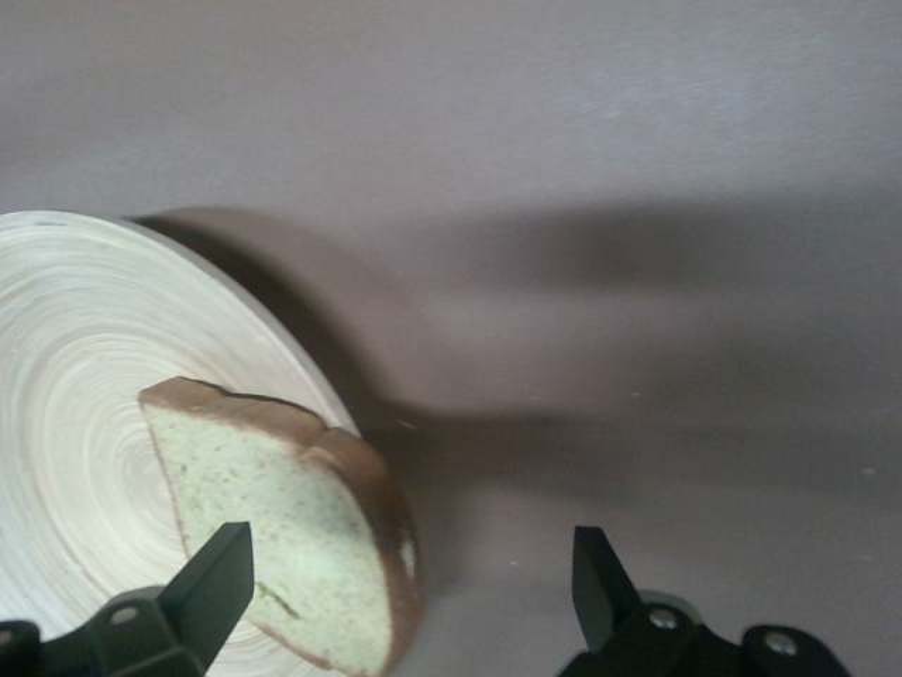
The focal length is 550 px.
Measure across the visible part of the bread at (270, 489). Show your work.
Actual size ≈ 15.4 cm
Edges: (170, 379), (409, 642)
Size in the image = √((409 - 170)² + (642 - 379)²) = 355 px
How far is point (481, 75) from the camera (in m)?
0.192
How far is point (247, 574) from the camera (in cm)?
14.7
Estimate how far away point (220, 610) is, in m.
0.129
